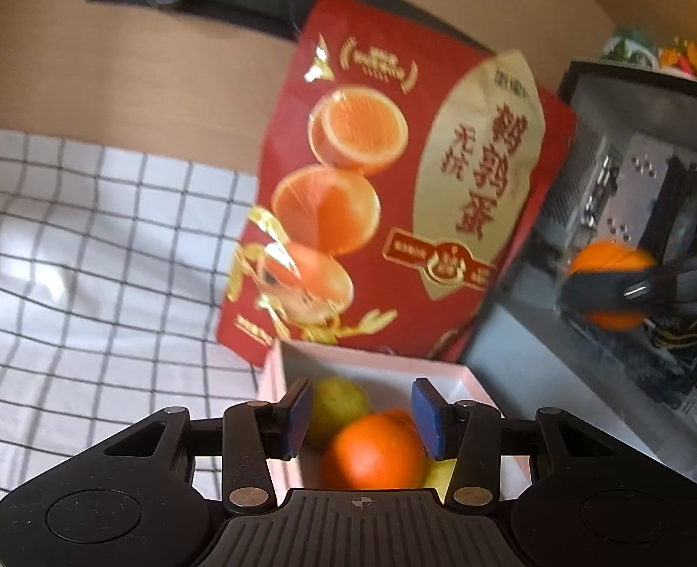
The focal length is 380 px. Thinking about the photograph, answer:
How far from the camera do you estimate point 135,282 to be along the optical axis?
0.315 meters

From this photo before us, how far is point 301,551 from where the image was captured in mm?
46

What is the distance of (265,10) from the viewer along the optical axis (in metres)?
0.274

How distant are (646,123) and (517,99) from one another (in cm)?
13.5

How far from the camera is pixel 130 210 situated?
0.330 m

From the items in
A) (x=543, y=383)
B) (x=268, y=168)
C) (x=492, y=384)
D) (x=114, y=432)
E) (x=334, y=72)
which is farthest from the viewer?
(x=492, y=384)

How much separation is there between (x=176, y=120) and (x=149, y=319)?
0.190m

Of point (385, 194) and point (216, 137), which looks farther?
point (216, 137)

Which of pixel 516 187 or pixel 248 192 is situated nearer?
pixel 516 187

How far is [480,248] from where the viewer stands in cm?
32.9

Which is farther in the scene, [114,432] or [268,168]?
[268,168]

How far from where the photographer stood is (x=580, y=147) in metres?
0.343

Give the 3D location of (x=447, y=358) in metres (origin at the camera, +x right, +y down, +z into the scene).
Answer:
(0.104, 0.079, 0.388)

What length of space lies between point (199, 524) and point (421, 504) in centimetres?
3.8

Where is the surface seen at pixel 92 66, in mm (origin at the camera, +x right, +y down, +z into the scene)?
(-244, -206, 254)

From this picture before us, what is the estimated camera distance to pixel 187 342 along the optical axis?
35.0cm

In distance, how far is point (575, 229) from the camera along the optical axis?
361mm

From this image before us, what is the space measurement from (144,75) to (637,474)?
411mm

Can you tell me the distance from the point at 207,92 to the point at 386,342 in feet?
0.955

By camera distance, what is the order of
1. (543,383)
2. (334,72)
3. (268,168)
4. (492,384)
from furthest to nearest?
1. (492,384)
2. (543,383)
3. (268,168)
4. (334,72)

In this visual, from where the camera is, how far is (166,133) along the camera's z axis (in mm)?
314

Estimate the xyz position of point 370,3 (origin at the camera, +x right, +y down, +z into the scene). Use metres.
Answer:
(0.019, -0.268, 0.292)

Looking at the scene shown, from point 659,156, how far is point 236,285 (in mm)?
415
